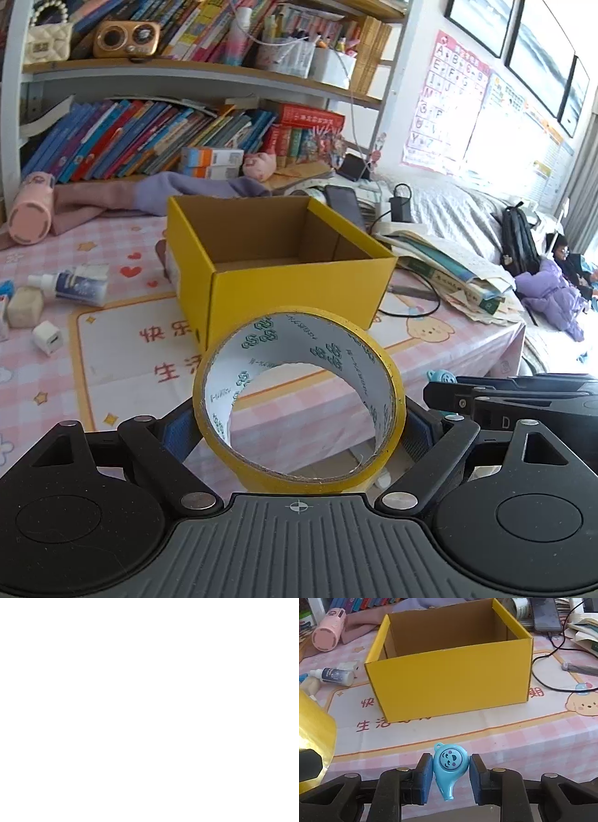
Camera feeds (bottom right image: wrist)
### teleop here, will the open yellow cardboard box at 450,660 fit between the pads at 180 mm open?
No.

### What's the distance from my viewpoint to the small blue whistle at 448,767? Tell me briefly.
Maybe 126 mm.

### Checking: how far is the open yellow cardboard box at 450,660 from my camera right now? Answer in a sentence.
I'd estimate 324 mm.

